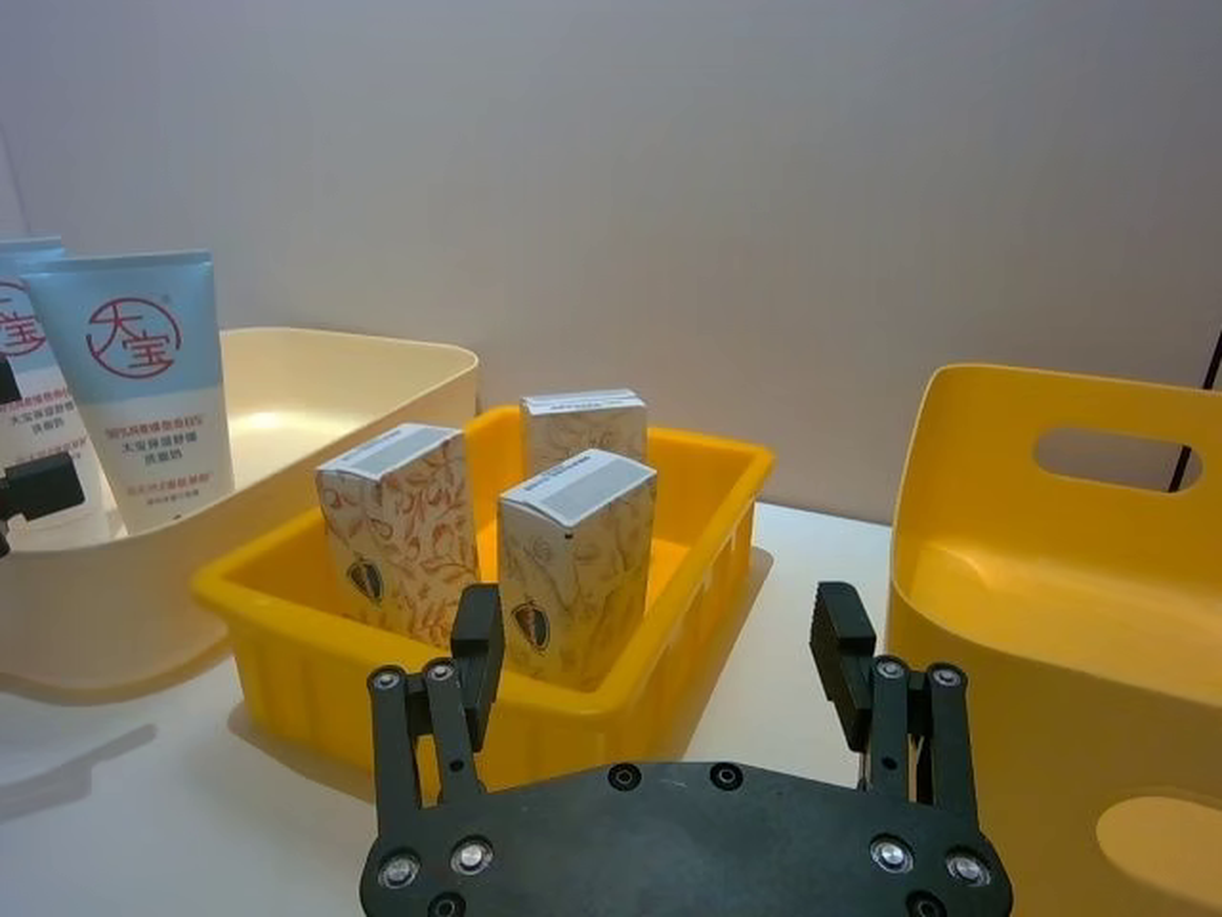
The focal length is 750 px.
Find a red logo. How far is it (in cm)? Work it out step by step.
Pixel: (142, 342)
Edge pixels: (133, 298), (133, 377)
Apparent size = 377 - 298 = 79 px
Actual size ≈ 3.7 cm
Depth = focal length · actual size / apparent size = 750 · 3.7 / 79 = 35.1 cm
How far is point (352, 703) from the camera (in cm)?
27.2
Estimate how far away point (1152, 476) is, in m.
0.430
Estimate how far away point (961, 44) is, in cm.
39.2
